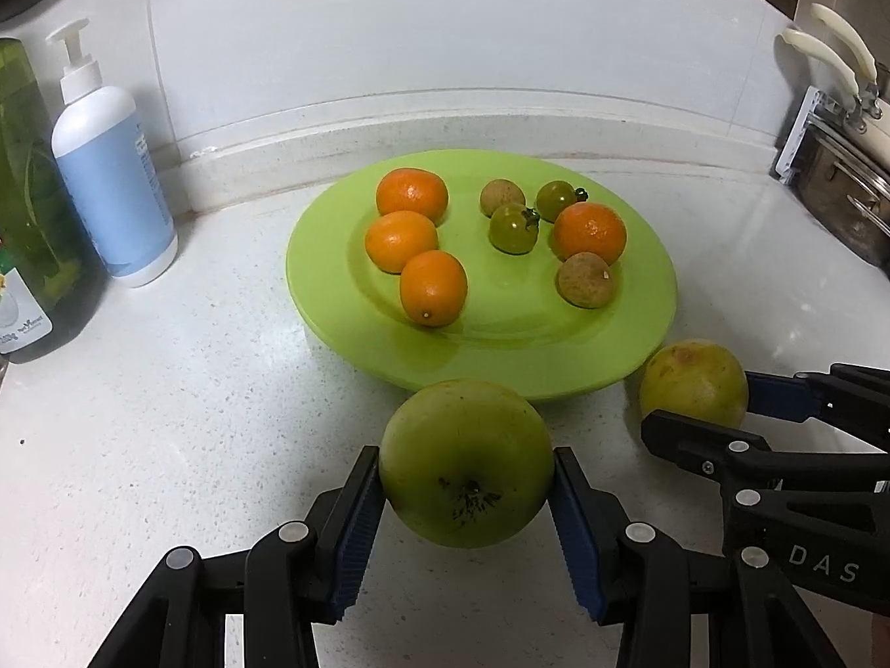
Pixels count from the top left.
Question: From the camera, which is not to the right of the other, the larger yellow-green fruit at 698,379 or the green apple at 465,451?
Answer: the green apple

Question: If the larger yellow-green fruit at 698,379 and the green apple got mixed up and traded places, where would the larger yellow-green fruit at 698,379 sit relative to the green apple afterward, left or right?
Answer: left

